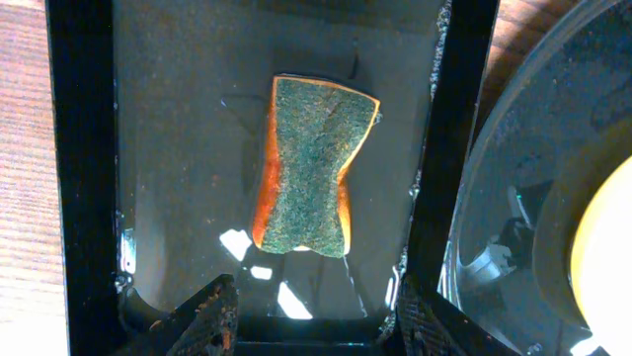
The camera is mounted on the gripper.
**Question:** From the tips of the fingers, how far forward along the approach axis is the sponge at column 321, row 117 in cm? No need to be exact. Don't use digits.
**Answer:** eight centimetres

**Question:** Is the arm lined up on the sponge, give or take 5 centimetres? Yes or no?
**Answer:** yes

